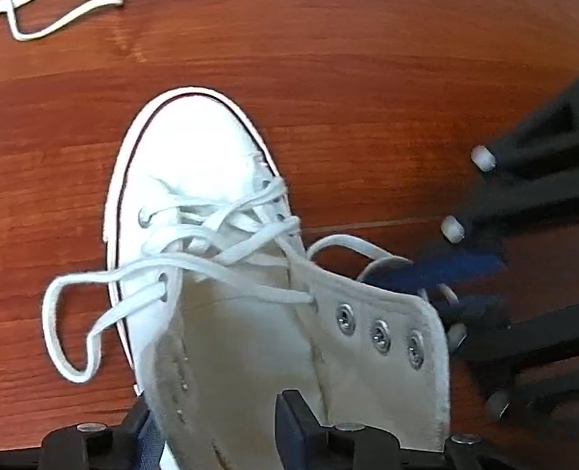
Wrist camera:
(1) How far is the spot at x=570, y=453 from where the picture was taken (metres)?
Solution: 0.270 metres
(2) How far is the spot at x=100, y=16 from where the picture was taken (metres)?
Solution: 0.343 metres
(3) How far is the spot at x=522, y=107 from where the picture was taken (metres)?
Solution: 0.383 metres
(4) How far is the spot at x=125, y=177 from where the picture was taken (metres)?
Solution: 0.252 metres
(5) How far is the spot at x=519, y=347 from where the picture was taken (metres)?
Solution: 0.147 metres
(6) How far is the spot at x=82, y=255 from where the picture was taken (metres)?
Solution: 0.263 metres
